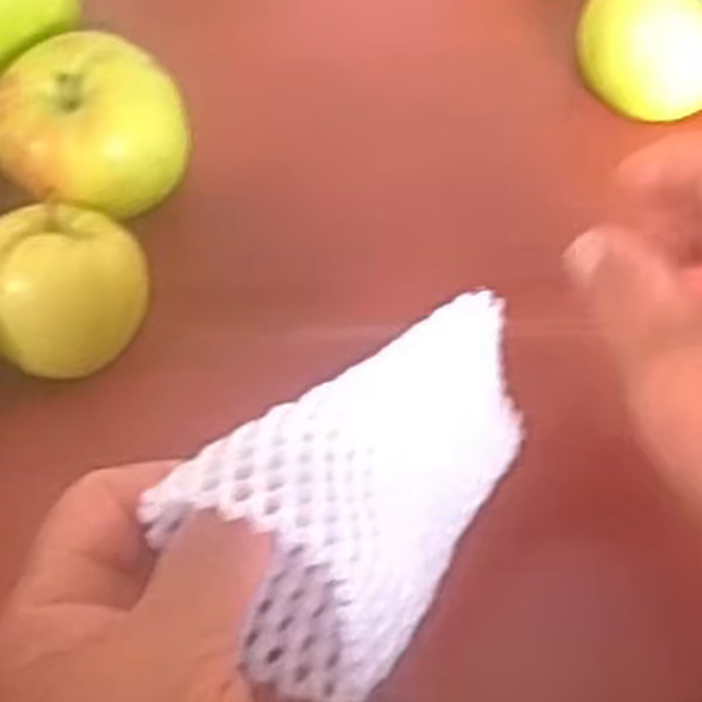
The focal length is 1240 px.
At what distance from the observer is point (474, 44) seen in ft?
1.76

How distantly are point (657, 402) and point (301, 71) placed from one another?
27.9cm

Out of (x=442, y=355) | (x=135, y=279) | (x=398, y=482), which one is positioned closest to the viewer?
(x=398, y=482)

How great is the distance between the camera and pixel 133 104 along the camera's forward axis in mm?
423

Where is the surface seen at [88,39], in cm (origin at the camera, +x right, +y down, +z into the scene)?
(-9.2, -10.9, 43.1)

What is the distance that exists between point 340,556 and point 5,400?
0.23 meters

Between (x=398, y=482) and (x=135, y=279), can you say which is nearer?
(x=398, y=482)

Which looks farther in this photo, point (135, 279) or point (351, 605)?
point (135, 279)

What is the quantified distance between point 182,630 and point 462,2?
35.9 centimetres

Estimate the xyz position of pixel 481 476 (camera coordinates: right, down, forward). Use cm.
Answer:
(3.6, 3.4, 34.2)

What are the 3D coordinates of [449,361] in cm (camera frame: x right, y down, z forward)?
(2.7, 0.3, 33.6)

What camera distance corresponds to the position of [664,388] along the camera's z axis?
0.30 metres

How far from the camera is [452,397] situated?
33.4 centimetres

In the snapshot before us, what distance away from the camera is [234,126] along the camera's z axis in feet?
1.70

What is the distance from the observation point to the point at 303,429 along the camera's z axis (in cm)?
29.0

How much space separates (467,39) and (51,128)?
0.20 meters

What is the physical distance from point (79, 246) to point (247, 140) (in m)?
0.14

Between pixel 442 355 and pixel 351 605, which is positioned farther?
pixel 442 355

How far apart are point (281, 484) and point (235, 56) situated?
29.8 centimetres

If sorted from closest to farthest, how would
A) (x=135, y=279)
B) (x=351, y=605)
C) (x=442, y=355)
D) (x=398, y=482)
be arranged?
(x=351, y=605)
(x=398, y=482)
(x=442, y=355)
(x=135, y=279)

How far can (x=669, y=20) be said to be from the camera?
1.472 feet

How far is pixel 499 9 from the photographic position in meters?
0.54

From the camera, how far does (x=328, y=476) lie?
0.28 meters
